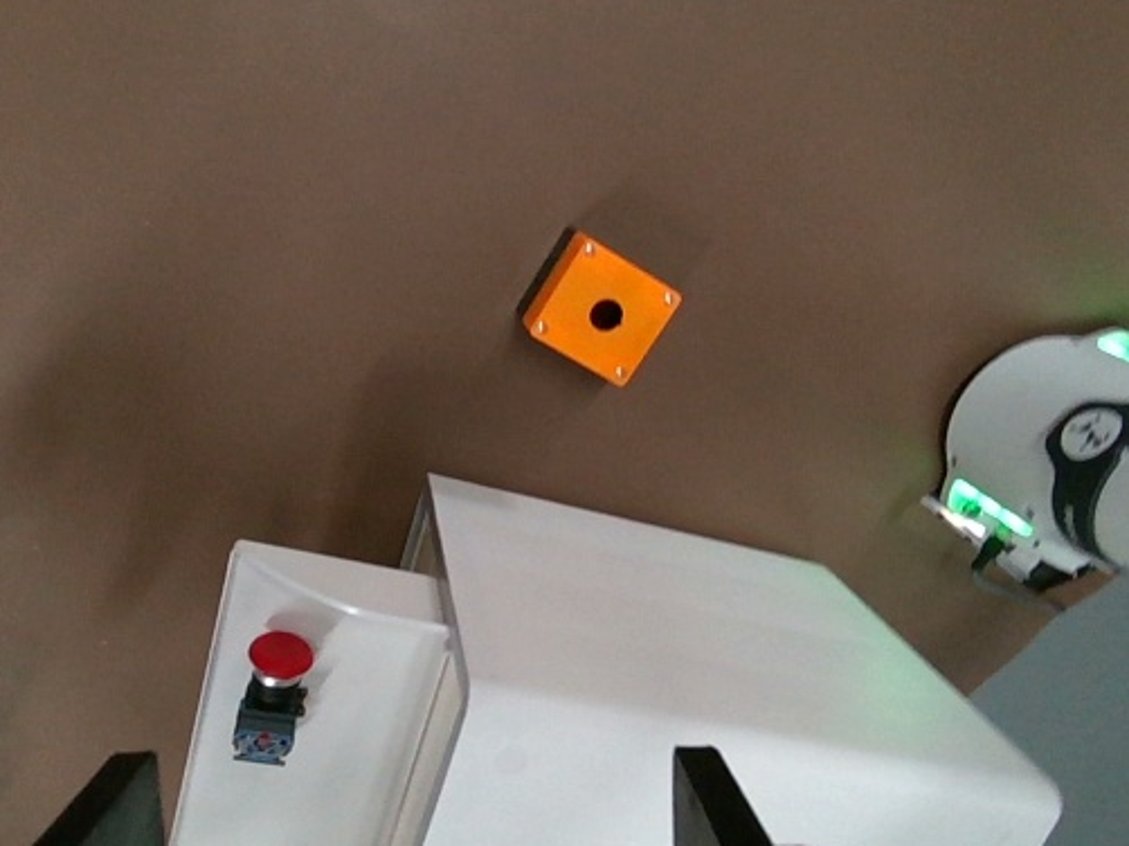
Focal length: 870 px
Operator: Should the red button go left or right if it is to be horizontally centred in this photo?
Robot: Right
Operator: can you tell me if the orange box at pixel 597,309 is down or up from the red button in the picture?
Robot: Up
Operator: Is the orange box at pixel 597,309 broader than 5cm?
Robot: Yes
